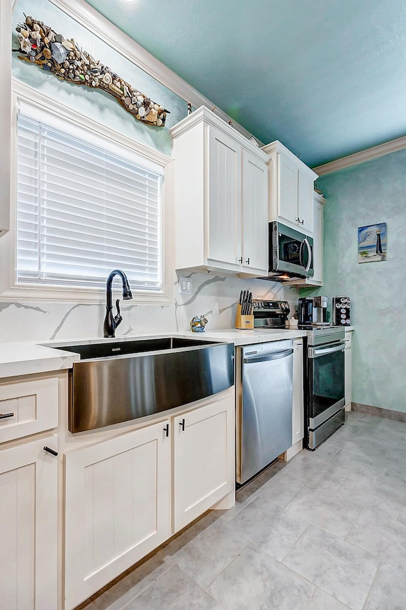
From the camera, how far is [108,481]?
44.1 inches

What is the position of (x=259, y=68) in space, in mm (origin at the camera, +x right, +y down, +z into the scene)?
(398, -1678, 2172)

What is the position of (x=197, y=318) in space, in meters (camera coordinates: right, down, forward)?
(-0.04, 0.10, 2.31)

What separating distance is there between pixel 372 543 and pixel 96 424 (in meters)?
1.48

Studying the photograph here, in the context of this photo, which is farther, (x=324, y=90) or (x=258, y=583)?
(x=324, y=90)

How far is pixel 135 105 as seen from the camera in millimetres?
1975

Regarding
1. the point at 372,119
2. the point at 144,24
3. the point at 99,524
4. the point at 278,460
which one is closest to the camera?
the point at 99,524

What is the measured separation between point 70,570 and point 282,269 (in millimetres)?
2361

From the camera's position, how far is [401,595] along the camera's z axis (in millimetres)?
1223

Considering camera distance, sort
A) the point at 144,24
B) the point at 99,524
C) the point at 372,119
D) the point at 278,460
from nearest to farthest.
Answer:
the point at 99,524 → the point at 144,24 → the point at 278,460 → the point at 372,119

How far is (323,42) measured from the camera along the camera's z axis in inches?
78.0

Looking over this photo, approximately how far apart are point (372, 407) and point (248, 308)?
1.92m

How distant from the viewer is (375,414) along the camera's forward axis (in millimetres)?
3295

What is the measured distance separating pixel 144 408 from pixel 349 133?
323 cm

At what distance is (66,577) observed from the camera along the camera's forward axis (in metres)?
1.02

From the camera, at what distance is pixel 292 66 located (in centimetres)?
216

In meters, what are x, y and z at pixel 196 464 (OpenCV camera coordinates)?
(-0.03, 0.77, 1.48)

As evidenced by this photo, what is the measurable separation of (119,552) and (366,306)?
10.6ft

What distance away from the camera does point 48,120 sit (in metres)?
1.61

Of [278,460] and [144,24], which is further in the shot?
[278,460]

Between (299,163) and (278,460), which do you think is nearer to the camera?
(278,460)

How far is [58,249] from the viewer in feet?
5.49

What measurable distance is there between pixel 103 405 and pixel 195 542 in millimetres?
958
